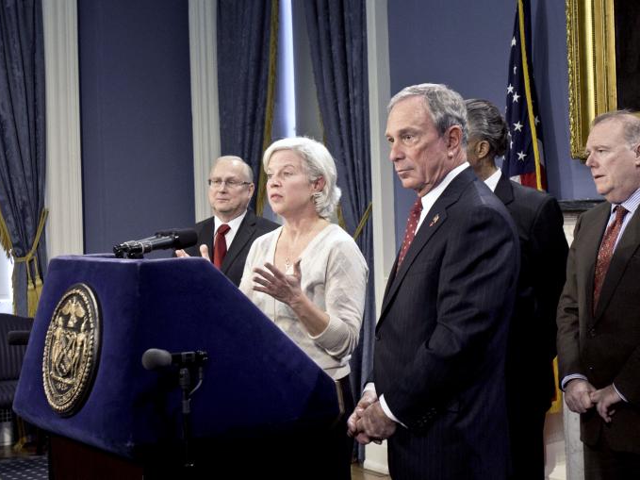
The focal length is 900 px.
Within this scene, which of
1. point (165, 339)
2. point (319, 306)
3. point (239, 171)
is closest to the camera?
point (165, 339)

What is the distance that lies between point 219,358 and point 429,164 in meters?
0.70

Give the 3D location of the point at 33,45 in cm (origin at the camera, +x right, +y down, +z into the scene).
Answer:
(-200, -135, 627)

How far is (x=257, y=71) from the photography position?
6.56 metres

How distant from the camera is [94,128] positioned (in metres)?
6.48

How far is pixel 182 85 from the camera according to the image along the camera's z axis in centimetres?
694

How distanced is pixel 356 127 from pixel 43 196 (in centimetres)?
228

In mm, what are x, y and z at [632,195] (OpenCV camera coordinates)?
(997, -141, 2879)

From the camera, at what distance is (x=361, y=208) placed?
18.6ft

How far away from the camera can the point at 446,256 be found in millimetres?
1990

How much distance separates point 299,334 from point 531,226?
872 mm

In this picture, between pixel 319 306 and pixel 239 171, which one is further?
pixel 239 171

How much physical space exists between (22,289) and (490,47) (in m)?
3.52

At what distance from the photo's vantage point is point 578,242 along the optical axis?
3046mm

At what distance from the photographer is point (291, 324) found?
2.50 m

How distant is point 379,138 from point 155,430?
3957mm

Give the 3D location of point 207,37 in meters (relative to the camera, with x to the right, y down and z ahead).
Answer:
(-0.85, -1.54, 6.87)

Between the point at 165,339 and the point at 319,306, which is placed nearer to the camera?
the point at 165,339

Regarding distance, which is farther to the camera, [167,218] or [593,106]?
[167,218]

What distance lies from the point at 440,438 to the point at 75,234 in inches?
188

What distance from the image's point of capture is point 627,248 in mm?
2806

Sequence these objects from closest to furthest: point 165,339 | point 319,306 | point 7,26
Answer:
1. point 165,339
2. point 319,306
3. point 7,26

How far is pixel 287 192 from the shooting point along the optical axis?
2.71 metres
